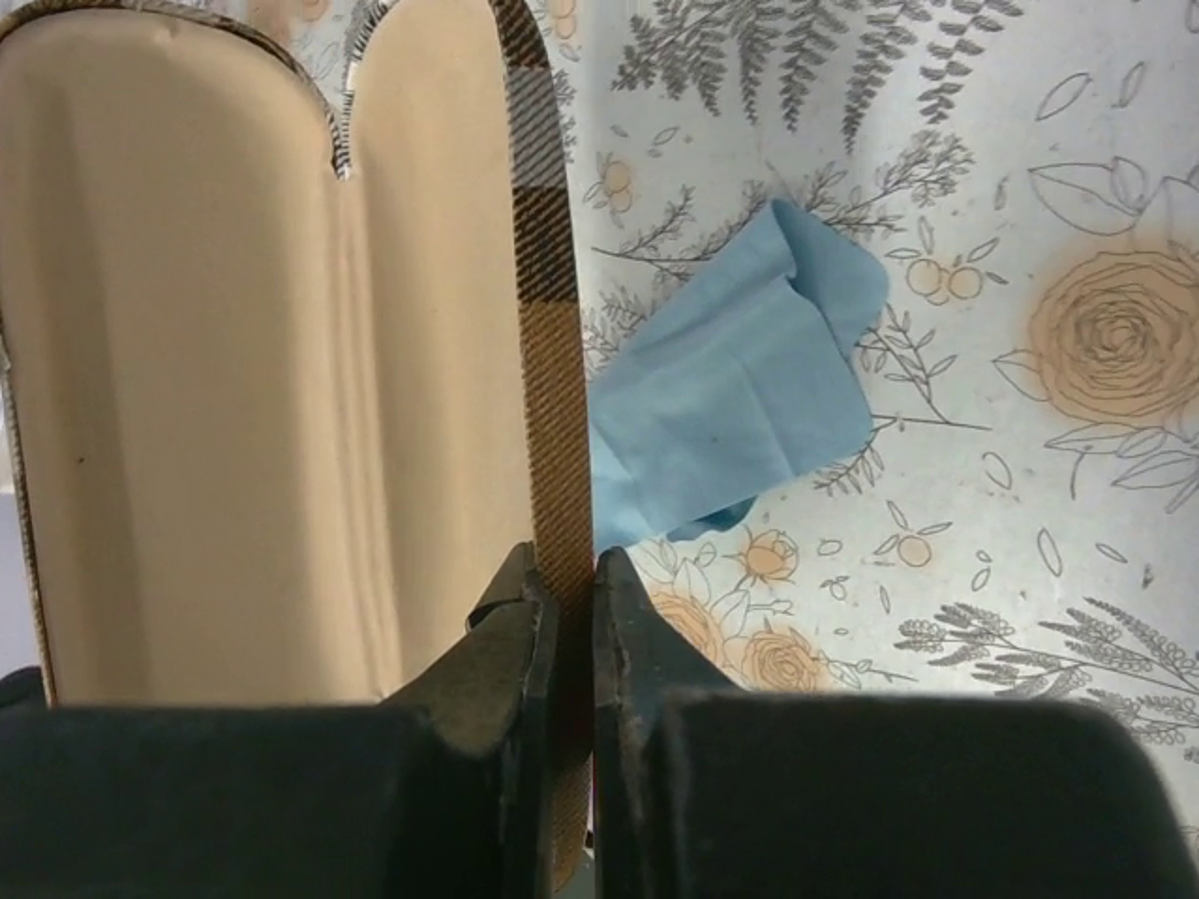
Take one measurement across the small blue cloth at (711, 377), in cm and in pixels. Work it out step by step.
Actual size ≈ 6.8 cm
Edge pixels: (653, 317), (804, 474)
Size in pixels = sqrt((804 - 653)^2 + (474 - 317)^2) = 218 px
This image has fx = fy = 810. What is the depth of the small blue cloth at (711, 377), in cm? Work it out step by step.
Distance = focal length * actual size / size in pixels = 810 * 6.8 / 218 = 25.3 cm
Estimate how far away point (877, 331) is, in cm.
22.4
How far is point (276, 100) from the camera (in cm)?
14.6
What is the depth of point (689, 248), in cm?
25.6
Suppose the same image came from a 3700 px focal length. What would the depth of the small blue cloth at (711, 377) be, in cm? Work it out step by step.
Distance = focal length * actual size / size in pixels = 3700 * 6.8 / 218 = 115.4 cm
